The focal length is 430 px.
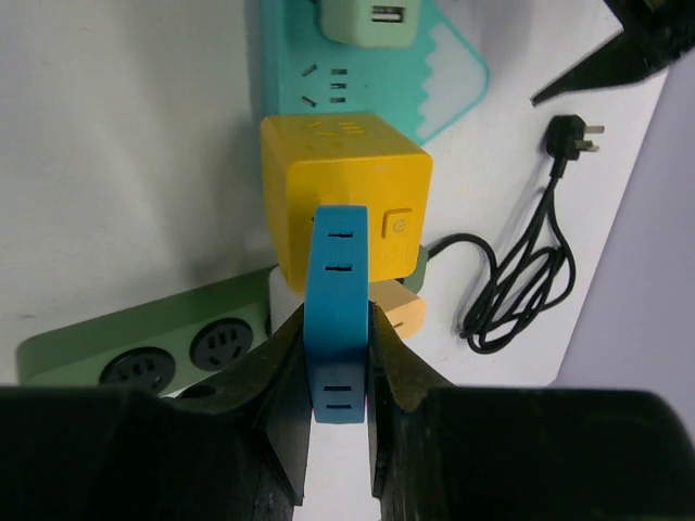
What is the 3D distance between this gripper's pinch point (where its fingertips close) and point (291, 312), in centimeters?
7.5

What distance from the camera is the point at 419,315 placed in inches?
10.19

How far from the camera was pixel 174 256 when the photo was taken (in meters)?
0.231

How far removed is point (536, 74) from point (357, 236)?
27.7 centimetres

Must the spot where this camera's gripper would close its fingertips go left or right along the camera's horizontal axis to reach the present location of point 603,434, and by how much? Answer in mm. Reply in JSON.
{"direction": "right", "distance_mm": 24}

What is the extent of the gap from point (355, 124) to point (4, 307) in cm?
18.2

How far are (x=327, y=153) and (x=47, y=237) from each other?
13.6 cm

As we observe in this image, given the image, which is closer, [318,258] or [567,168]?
[318,258]

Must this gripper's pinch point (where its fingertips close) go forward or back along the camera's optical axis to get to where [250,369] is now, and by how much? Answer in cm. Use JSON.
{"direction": "back", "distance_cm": 6.2}

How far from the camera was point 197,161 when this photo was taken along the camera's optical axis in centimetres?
21.2

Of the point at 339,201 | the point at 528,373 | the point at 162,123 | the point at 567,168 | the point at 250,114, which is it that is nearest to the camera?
the point at 339,201

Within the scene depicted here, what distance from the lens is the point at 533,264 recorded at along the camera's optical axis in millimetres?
484

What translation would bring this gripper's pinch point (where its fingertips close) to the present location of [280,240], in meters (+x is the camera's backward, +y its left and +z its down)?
(-0.032, 0.027, -0.026)

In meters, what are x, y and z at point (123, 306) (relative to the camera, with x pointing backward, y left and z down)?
(-0.228, 0.125, 0.026)

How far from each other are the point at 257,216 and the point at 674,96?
471mm

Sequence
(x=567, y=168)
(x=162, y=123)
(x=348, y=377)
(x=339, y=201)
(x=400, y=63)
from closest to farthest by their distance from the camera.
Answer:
(x=348, y=377) → (x=339, y=201) → (x=162, y=123) → (x=400, y=63) → (x=567, y=168)

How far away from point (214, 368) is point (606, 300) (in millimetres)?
586

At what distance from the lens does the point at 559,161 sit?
14.49 inches

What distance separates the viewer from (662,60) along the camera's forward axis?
0.541ft

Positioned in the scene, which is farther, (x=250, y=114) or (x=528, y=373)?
(x=528, y=373)

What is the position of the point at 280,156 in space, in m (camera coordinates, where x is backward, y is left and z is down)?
(-0.161, 0.028, -0.038)

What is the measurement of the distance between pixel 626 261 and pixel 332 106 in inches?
20.15

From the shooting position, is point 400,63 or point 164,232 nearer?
point 164,232

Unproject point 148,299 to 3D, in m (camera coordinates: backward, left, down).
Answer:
(-0.234, 0.115, 0.022)

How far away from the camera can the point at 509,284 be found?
1.388 ft

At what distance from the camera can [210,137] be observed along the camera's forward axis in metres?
0.210

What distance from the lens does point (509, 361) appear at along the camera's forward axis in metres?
0.595
